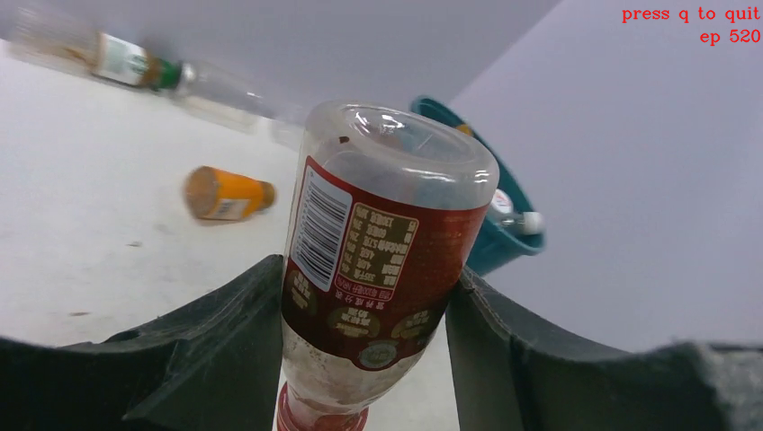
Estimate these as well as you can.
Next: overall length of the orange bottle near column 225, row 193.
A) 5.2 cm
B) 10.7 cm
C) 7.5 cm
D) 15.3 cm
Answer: B) 10.7 cm
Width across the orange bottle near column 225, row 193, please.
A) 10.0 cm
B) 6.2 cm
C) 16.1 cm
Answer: B) 6.2 cm
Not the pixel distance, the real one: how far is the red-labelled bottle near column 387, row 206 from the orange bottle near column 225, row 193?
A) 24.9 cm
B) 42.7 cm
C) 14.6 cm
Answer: B) 42.7 cm
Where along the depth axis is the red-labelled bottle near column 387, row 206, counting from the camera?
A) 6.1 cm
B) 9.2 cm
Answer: B) 9.2 cm
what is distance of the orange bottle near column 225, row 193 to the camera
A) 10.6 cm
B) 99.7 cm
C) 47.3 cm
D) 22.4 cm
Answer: C) 47.3 cm
